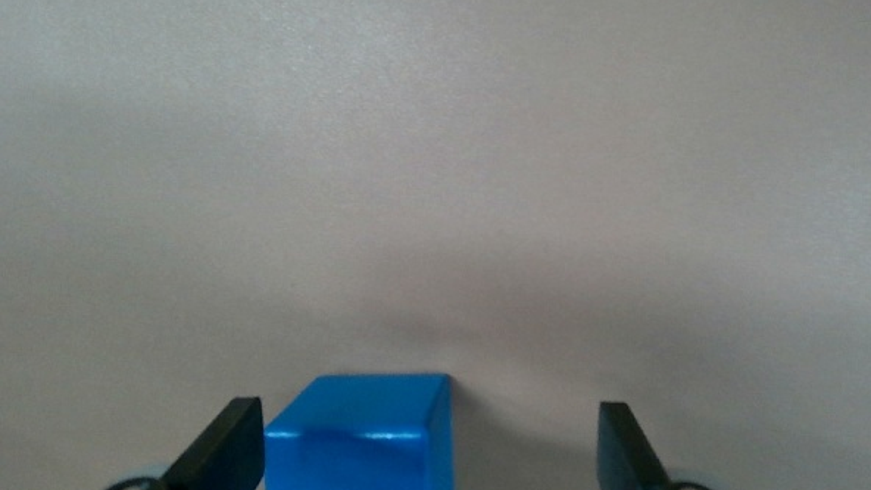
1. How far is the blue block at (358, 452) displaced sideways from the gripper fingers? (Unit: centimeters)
2.2 left
